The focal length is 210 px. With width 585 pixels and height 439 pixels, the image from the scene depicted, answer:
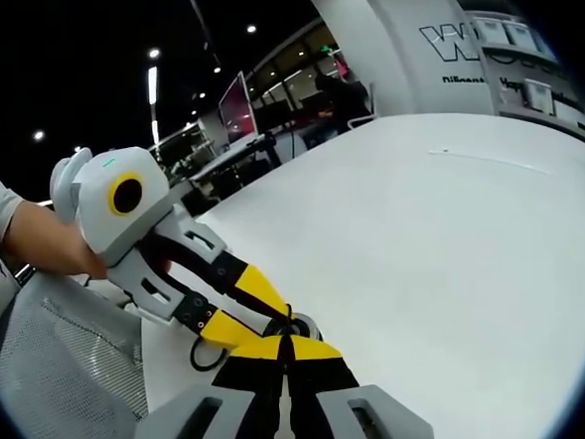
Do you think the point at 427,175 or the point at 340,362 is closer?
the point at 340,362

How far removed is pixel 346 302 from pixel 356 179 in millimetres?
254

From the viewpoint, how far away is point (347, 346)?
0.122m

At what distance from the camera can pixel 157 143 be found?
3946mm

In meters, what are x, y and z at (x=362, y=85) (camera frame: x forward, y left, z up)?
(1.858, -0.764, 1.463)

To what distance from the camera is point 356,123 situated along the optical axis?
70.17 inches

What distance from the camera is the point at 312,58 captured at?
2.721 metres

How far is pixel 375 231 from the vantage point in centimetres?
21.6

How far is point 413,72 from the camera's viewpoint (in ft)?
4.491

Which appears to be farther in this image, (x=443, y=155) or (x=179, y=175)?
(x=179, y=175)

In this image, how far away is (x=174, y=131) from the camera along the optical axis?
410.0 centimetres

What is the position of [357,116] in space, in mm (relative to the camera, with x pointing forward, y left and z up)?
(1844, -647, 1030)

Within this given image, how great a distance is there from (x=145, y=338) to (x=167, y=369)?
8.2 centimetres

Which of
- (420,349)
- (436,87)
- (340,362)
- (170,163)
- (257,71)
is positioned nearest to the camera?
(340,362)

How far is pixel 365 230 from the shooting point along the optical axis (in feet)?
0.738

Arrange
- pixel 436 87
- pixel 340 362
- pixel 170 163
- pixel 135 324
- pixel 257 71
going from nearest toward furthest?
pixel 340 362 < pixel 135 324 < pixel 436 87 < pixel 170 163 < pixel 257 71

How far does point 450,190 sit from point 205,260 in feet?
0.966

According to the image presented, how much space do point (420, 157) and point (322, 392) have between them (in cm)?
41.9

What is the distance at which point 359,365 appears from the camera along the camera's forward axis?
0.346 ft

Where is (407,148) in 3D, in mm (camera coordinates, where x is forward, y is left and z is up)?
(410, -264, 165)

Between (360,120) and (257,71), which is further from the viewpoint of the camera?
(257,71)

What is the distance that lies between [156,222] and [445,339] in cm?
22.4

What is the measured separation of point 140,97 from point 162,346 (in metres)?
3.838
